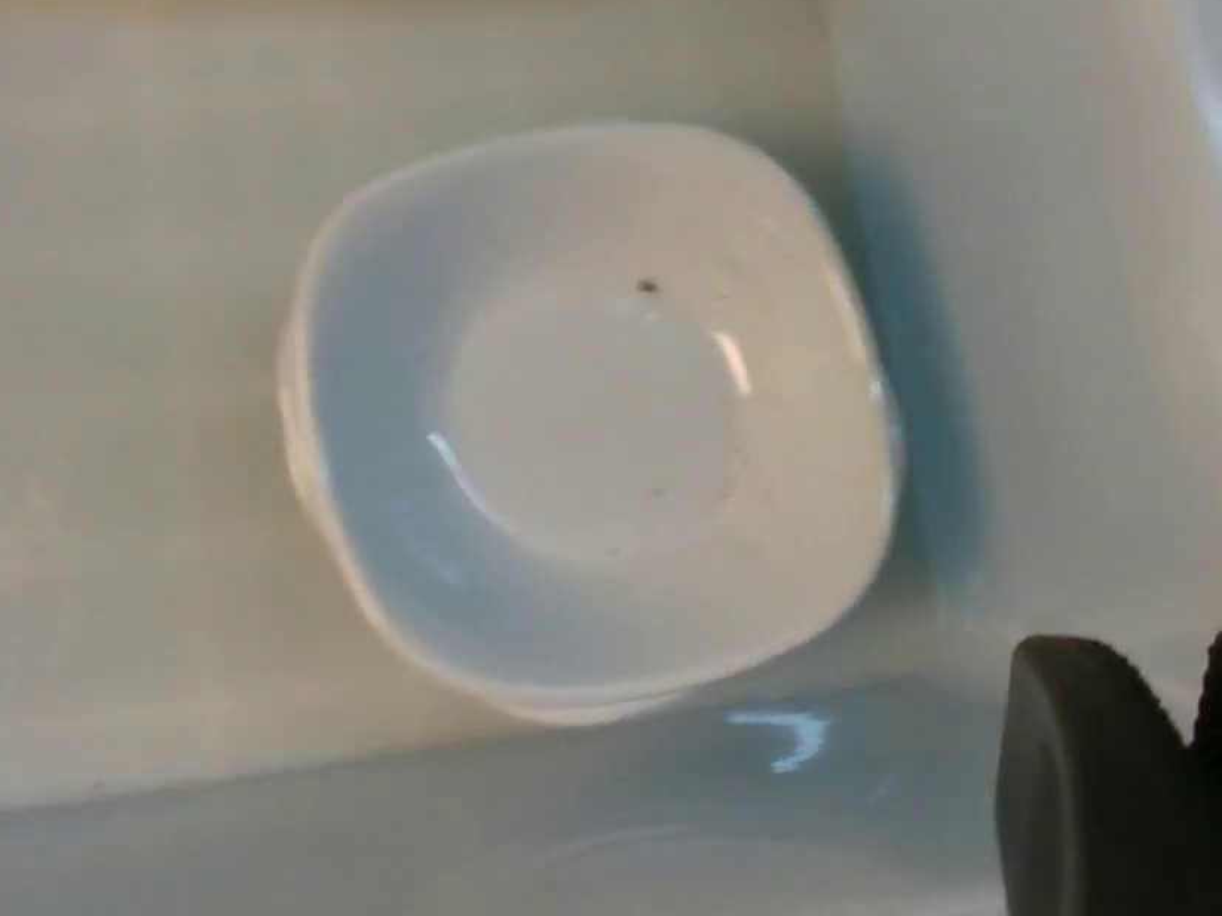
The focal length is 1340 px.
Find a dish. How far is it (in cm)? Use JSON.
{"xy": [585, 401], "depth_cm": 31.2}
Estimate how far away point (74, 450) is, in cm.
34.0
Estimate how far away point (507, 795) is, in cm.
31.8
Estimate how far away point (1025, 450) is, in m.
0.31
